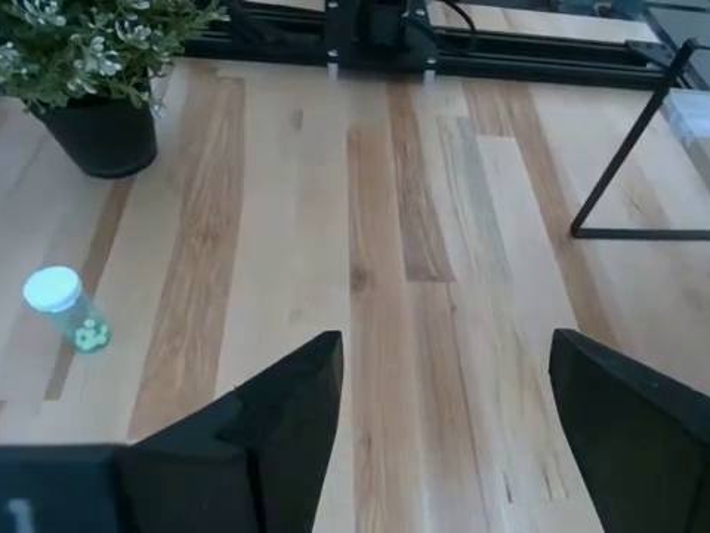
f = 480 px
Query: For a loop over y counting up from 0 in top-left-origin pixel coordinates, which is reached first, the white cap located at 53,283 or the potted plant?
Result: The potted plant
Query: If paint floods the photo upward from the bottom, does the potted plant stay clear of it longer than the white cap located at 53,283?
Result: Yes
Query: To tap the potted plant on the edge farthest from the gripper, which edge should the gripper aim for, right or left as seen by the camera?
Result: Left
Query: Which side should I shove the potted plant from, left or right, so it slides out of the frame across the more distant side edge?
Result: Left
